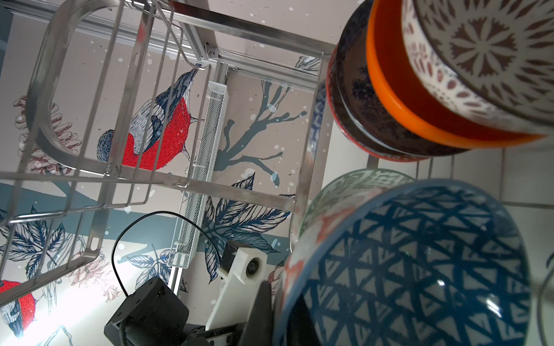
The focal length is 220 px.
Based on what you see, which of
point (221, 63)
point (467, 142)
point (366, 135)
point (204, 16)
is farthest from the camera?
point (221, 63)

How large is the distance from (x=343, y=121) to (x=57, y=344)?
944mm

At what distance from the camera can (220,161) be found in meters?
0.67

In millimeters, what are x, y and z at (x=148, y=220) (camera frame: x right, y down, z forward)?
(-378, 132, 647)

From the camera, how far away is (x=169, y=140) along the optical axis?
651 mm

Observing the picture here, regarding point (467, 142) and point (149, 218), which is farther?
point (149, 218)

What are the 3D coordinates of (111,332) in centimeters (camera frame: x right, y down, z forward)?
(-17.8, 16.2, 24.1)

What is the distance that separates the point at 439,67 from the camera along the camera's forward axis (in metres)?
0.08

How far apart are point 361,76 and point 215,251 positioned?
64.5cm

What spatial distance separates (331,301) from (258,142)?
0.58m

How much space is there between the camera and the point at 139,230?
64.5 cm

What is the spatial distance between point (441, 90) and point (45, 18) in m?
0.95

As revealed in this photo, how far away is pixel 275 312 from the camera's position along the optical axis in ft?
0.23

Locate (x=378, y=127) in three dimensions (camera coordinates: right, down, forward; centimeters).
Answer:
(6.7, -2.8, 14.1)

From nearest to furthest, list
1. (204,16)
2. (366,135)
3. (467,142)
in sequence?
1. (467,142)
2. (366,135)
3. (204,16)

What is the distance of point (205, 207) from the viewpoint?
0.63m

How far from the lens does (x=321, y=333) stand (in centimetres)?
11.5

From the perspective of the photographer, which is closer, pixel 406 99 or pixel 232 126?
pixel 406 99

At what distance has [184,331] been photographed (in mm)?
266

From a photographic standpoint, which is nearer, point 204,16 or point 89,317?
point 204,16

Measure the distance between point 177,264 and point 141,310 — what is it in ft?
1.33

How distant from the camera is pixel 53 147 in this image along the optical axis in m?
0.20

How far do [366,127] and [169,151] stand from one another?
63.5 cm
